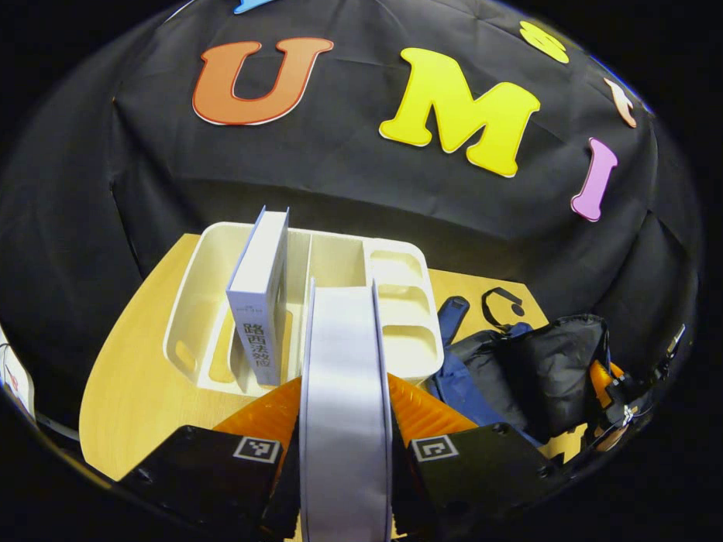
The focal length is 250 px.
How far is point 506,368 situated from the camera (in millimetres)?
397

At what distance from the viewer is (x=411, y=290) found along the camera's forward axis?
0.346m

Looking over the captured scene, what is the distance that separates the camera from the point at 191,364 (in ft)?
0.851

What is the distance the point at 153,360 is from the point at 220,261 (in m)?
0.233

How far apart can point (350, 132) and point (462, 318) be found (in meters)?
0.520

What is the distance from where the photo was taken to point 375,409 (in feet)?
0.323

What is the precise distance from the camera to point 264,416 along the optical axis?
0.087m

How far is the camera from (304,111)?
387 millimetres

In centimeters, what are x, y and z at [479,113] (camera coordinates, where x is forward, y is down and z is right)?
(38.3, -39.1, 26.4)

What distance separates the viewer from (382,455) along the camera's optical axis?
0.077 m

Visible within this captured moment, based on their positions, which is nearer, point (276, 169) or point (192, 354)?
point (192, 354)

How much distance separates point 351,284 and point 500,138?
505mm

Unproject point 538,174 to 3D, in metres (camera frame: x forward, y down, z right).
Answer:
(0.449, -0.275, 0.449)

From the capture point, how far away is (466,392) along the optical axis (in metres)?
0.365

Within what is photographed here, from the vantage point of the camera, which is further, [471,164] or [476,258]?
[476,258]

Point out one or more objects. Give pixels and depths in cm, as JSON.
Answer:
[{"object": "white book", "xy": [345, 396], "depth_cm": 10.4}, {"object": "bookshelf", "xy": [407, 302], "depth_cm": 34.3}]

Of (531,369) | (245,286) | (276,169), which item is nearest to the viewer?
(245,286)
